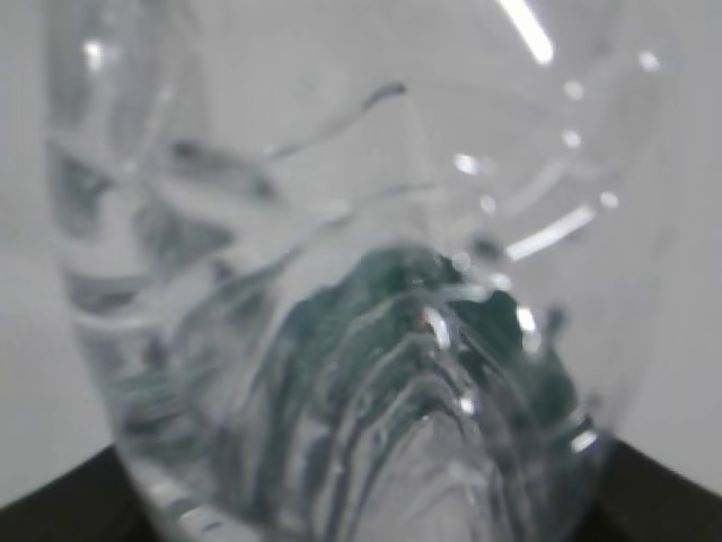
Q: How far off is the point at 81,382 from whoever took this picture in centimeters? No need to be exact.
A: 26
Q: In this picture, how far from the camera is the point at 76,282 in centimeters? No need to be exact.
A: 24
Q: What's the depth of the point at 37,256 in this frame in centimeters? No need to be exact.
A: 24
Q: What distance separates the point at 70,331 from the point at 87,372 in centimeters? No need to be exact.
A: 2
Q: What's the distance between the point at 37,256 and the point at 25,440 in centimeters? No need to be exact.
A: 8
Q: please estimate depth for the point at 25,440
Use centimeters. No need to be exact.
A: 23
